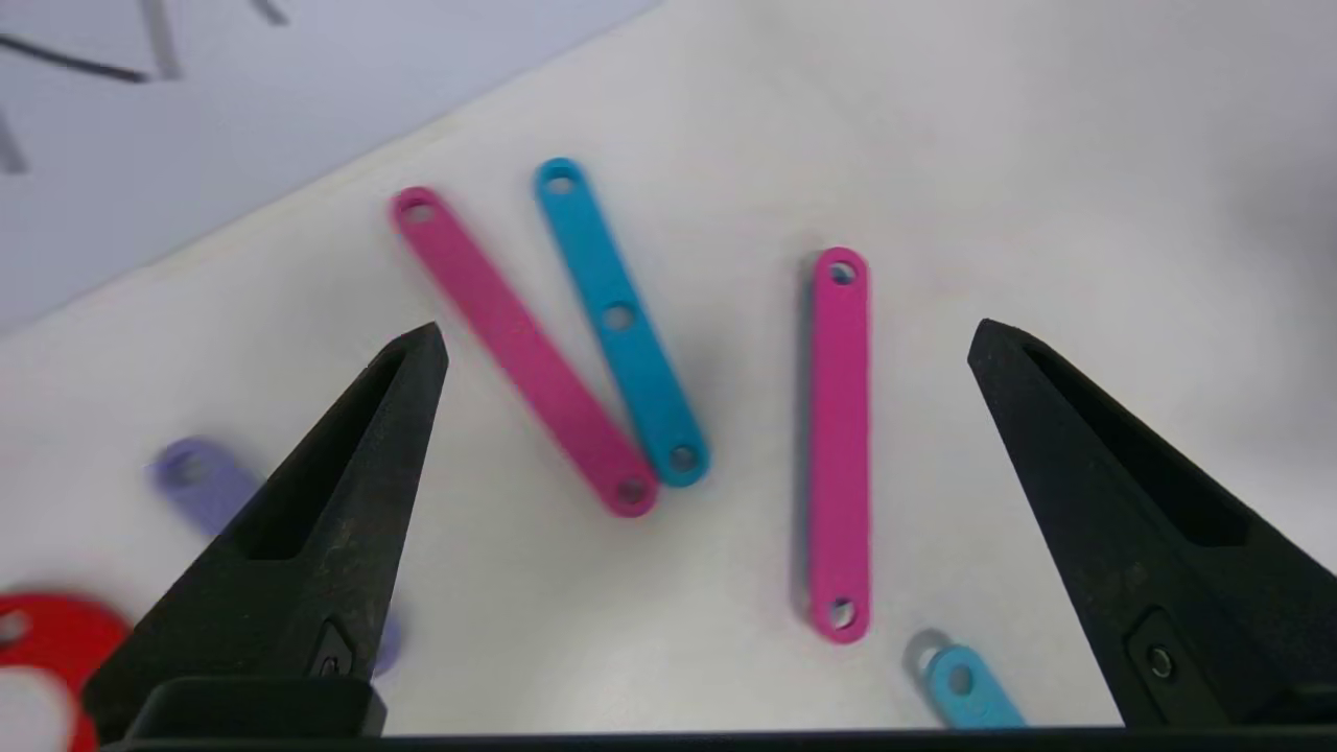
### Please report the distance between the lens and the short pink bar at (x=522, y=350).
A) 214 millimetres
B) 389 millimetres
A)

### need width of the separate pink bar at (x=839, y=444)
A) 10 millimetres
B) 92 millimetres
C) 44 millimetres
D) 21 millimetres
D)

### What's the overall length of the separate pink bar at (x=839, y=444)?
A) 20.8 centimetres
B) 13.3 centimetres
B)

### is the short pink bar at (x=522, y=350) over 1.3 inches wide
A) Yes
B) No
B)

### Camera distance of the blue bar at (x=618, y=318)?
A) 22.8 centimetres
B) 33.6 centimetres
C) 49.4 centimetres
A)

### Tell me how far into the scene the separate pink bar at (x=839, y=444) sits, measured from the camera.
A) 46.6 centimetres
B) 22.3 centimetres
B)

